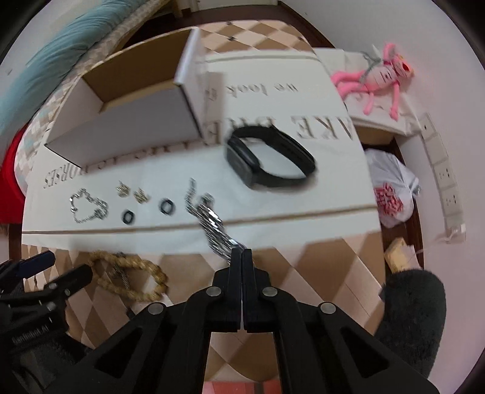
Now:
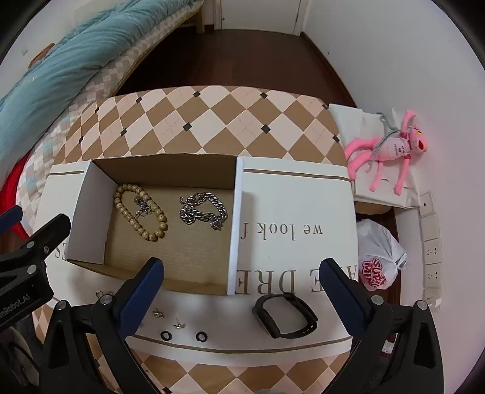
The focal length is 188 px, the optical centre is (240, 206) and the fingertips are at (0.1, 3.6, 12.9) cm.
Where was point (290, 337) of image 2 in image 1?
[285, 189]
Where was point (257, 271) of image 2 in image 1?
[229, 119]
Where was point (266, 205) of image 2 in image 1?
[235, 76]
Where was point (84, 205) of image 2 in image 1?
[70, 107]
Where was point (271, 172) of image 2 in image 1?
[238, 58]
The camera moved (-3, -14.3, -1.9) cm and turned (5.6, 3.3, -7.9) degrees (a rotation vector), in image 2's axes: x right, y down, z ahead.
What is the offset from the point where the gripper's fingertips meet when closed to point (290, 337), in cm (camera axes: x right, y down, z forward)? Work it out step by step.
Same point in image 1: (285, 189)
Lens distortion: too large to triangulate
Depth: about 16.2 cm
Right of the camera: about 5.4 cm
Down from the camera: about 14.3 cm
Offset = (right, down, depth) - fingertips = (5.4, 14.3, 16.2) - (0.1, 3.6, 12.9) = (5.3, 10.7, 3.3) cm
Between the fingers? no
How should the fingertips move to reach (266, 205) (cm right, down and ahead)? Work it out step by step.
Same point in image 1: (235, 76)
Lens distortion: too large to triangulate
Depth: about 22.7 cm
Right of the camera = (x - centre x) * depth / focal length = (266 - 240) * 22.7 / 188 = 3.1 cm
Down from the camera = (y - centre y) * depth / focal length = (205 - 206) * 22.7 / 188 = -0.1 cm
Offset = (right, down, depth) - fingertips = (3.1, -0.1, 22.7) - (0.1, 3.6, 12.9) = (3.0, -3.7, 9.8) cm
Between the fingers? no
